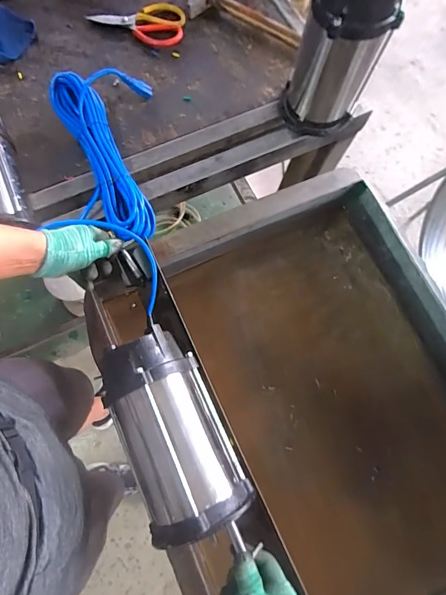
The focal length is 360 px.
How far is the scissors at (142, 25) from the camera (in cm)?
76.3
